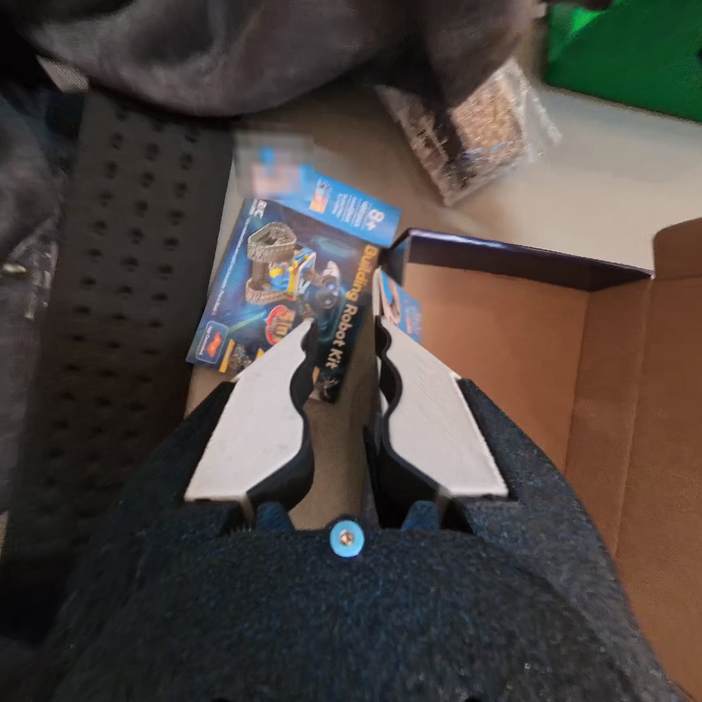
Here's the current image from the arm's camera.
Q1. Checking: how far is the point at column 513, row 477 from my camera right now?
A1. 66 millimetres

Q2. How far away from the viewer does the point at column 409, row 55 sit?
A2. 190 millimetres

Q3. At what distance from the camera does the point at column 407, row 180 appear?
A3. 270 millimetres

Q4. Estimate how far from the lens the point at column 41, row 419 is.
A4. 209 millimetres

